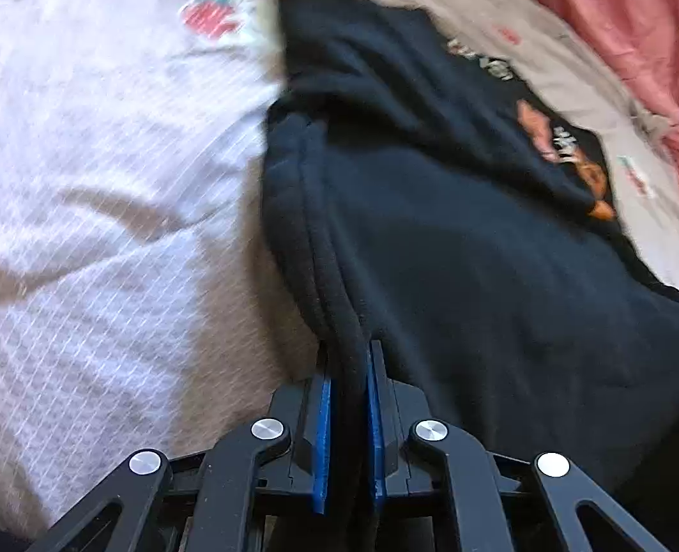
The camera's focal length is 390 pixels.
1. Distance of pixel (674, 213) relative to pixel (178, 492) (cm)?
79.7
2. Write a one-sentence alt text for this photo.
A two-jawed gripper with blue-lined fingers pinches the edge of a black garment lying on pale patterned cloth.
3. In the actual world, the black garment at (475, 261) is how far from pixel (559, 245) (cm)?
11.2
4. How far off is pixel (47, 24) from pixel (499, 446) (cm)?
35.9
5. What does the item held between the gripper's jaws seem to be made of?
It seems to be made of soft fabric.
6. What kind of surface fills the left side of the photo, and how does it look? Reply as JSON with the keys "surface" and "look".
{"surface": "cloth, like a bedsheet", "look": "pale and wrinkled, with a fine lattice pattern"}
